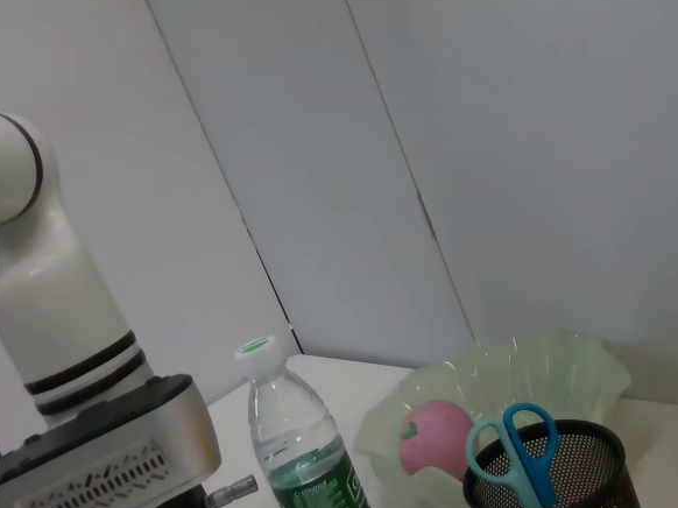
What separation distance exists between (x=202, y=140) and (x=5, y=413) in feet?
1.368

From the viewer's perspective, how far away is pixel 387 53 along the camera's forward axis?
2.046 feet

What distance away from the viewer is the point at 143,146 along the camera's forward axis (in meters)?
0.930

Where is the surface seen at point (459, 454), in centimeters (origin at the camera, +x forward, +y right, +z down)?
(53.7, 9.2, 15.3)

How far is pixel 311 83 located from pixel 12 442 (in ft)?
1.793

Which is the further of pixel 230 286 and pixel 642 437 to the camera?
pixel 230 286

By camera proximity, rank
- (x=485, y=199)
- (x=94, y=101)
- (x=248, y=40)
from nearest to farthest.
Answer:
(x=485, y=199)
(x=248, y=40)
(x=94, y=101)

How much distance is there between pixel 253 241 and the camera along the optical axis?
1.007 metres

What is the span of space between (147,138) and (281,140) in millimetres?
210

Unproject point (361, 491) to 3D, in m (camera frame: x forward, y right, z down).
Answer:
(0.512, 0.017, 0.172)

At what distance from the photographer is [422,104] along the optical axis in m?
0.618

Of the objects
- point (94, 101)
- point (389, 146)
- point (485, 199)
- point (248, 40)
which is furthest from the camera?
point (94, 101)

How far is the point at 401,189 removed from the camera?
69.4 centimetres

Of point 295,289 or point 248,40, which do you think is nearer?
point 248,40

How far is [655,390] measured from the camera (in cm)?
55.7

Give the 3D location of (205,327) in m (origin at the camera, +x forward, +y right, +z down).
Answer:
(0.973, -0.183, 0.101)

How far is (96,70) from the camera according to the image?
0.900 meters

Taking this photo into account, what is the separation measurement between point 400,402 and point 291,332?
42.9 centimetres

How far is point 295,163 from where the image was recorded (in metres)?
0.828

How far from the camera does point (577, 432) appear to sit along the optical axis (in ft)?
1.269

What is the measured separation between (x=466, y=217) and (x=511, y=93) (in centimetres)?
13.5

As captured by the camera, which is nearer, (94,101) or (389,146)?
(389,146)

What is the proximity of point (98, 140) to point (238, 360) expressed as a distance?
524 millimetres
